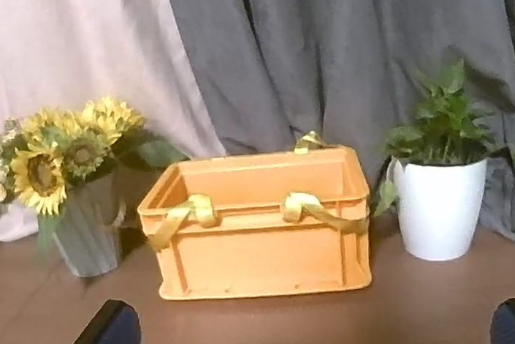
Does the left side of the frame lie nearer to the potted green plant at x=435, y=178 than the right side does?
No
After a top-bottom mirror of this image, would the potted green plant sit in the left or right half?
Right
